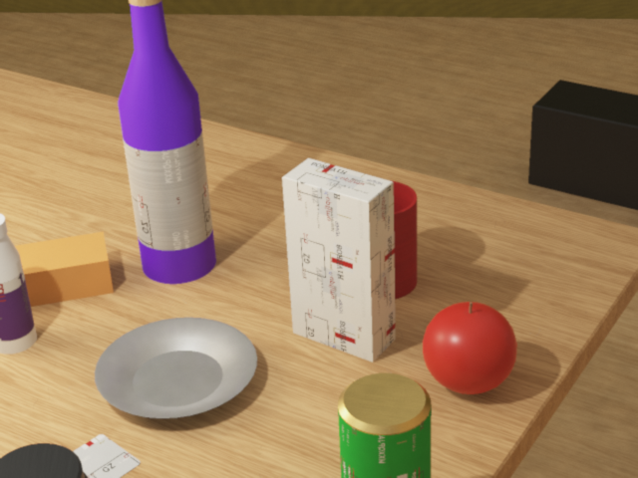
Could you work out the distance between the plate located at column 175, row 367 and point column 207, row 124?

Just about 49.5 cm.

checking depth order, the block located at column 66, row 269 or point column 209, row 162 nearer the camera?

The block located at column 66, row 269 is the nearer one.

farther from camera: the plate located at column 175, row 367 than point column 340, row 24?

Nope.

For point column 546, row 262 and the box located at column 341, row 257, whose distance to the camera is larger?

The farther one is point column 546, row 262.

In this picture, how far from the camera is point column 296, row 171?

103.5 cm or so.

